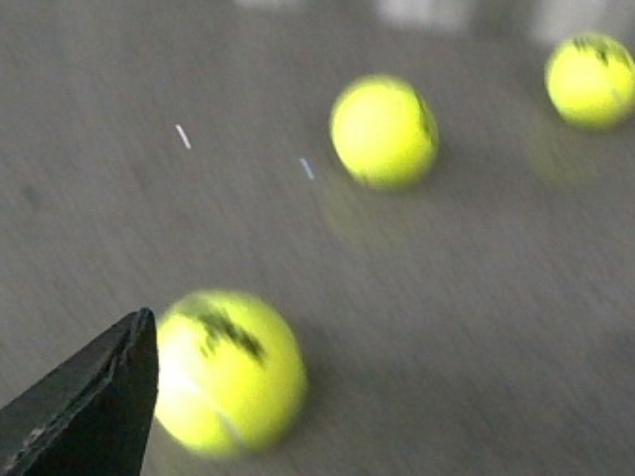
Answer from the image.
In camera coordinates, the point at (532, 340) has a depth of 16 inches.
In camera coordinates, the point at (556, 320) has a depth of 17 inches.
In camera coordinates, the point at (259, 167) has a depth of 19 inches.
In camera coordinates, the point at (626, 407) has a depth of 15 inches.
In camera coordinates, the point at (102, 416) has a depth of 3 inches.
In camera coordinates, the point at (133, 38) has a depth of 23 inches.
